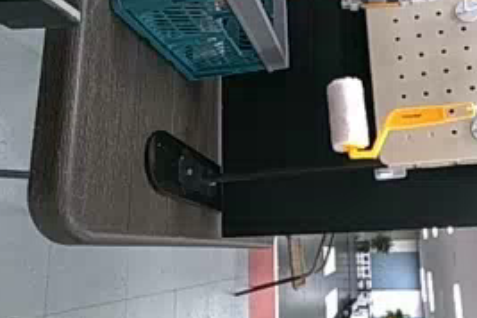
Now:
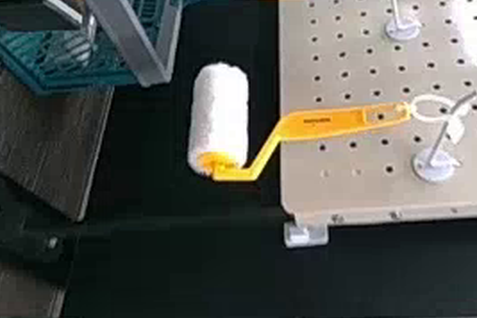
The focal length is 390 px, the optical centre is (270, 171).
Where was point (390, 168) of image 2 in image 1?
[454, 131]
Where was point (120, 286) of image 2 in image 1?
[260, 208]
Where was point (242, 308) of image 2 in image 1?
[347, 221]
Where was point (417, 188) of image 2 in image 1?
[473, 146]
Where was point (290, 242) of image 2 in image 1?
[379, 177]
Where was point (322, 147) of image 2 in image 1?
hidden
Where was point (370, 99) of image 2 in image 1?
[441, 76]
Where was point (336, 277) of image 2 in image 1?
[412, 200]
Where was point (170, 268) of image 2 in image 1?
[293, 196]
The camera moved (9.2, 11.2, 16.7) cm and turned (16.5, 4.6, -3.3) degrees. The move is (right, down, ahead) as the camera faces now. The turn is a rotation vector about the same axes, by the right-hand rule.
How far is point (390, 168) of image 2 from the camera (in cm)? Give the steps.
In image 1: (454, 131)
Lens distortion: small
Without the rotation = (454, 131) rotated by (-16.5, -4.6, 3.3) degrees = (418, 253)
Shift in y = 253 − 168 = 85 px
Pixels from centre = 253 − 171 = 82 px
Depth = (focal length × move down − pixels from centre × move ahead) ÷ shift = (390 × 11.2 − 82 × 16.7) ÷ 85 = (4368 − 1369.4) ÷ 85 = 2998.6 ÷ 85 = 35.3 cm
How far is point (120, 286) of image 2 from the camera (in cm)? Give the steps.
In image 1: (260, 208)
Lens distortion: small
Without the rotation = (260, 208) rotated by (-16.5, -4.6, 3.3) degrees = (221, 327)
Shift in x = 221 − 120 = 101 px
Pixels from centre = 221 − 270 = -49 px
Depth = (focal length × move right − pixels from centre × move ahead) ÷ shift = (390 × 9.2 − (-49) × 16.7) ÷ 101 = (3588 − (-818.3)) ÷ 101 = 4406.3 ÷ 101 = 43.6 cm
